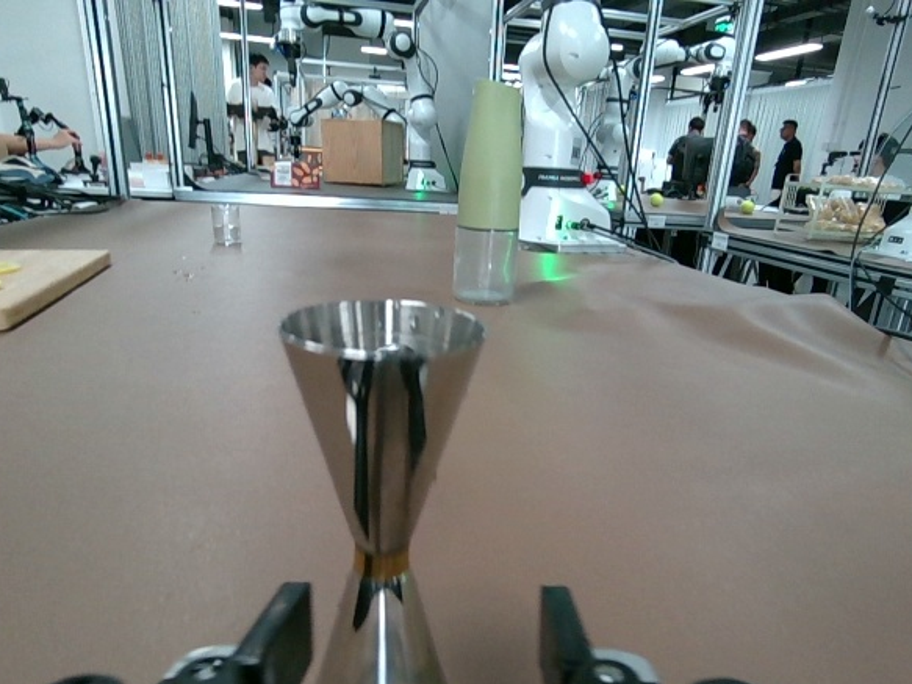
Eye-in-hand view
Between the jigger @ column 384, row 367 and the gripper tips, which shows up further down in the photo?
the gripper tips
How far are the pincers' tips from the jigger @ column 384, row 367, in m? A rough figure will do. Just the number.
0.08
